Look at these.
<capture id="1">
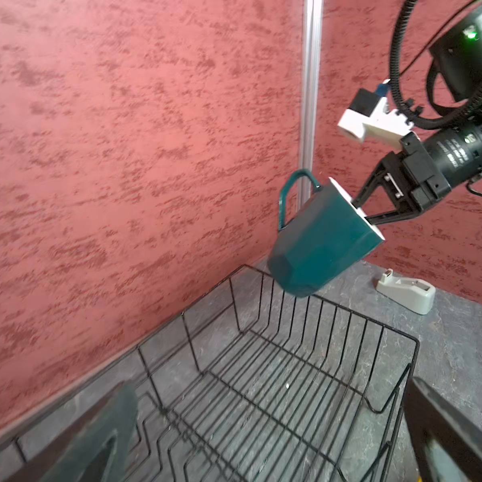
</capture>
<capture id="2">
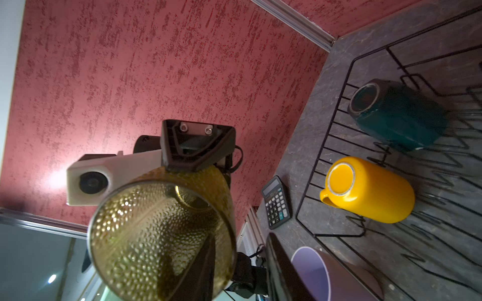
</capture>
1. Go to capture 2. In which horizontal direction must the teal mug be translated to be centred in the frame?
Left.
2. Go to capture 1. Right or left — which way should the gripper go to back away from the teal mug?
Left.
